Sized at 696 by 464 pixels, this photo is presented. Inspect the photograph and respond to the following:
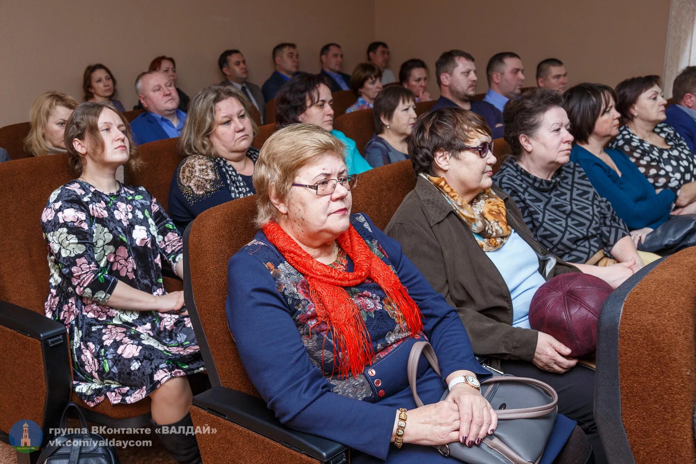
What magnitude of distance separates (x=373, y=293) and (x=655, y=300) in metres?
0.64

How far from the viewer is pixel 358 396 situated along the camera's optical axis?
1353mm

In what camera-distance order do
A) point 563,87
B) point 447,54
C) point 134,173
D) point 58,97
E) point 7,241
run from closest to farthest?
point 7,241, point 134,173, point 58,97, point 447,54, point 563,87

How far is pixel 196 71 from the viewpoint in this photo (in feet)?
19.3

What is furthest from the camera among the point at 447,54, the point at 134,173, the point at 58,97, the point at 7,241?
the point at 447,54

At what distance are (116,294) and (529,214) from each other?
1.48 m

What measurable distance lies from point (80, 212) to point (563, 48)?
228 inches

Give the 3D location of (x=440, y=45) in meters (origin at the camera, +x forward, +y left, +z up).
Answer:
(7.33, -1.14, 2.31)

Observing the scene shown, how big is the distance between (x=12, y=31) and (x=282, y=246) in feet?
13.3

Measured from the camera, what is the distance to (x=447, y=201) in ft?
5.96

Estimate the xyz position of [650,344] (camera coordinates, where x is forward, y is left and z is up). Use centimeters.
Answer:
(105, -54, -20)

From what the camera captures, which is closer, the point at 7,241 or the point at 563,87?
the point at 7,241

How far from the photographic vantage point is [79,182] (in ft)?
6.53

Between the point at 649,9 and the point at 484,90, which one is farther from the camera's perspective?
the point at 484,90

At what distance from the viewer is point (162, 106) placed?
3.95 meters

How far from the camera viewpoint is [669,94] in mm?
5805

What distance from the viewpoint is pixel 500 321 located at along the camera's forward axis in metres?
1.81

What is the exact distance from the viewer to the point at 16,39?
4414 mm

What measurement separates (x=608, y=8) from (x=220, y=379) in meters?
6.04

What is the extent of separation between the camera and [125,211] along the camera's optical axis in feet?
6.82

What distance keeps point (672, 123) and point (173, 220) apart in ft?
9.92

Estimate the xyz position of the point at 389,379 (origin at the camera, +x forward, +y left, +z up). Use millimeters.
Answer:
(1402, -99, -349)

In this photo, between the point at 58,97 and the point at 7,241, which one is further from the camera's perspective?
the point at 58,97
